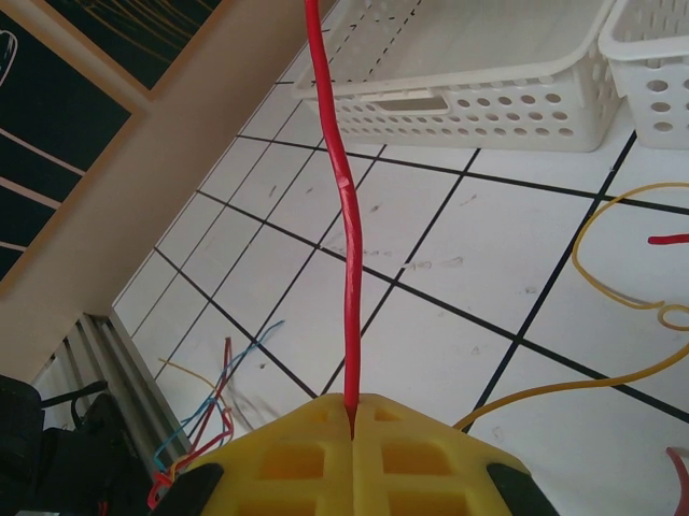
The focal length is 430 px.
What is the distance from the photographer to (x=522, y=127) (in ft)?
0.903

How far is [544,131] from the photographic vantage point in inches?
10.77

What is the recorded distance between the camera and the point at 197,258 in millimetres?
508

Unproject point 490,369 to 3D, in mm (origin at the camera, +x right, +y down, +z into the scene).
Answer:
(83, 60, 239)

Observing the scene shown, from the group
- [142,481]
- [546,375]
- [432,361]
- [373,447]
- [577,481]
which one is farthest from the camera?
[142,481]

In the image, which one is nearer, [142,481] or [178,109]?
[142,481]

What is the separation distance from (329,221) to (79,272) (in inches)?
17.14

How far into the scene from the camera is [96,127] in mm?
577

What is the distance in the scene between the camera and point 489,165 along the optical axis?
12.35 inches

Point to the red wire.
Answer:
[346, 215]

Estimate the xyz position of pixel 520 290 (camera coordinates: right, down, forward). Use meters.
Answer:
(0.105, 0.017, 0.252)

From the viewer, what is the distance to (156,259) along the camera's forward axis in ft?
1.884

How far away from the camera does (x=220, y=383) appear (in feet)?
1.217

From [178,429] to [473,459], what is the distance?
0.370m

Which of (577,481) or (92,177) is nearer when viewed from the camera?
(577,481)

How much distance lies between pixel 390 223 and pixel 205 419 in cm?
22.7

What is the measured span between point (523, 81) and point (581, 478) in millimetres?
202

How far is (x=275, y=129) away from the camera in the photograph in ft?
1.827
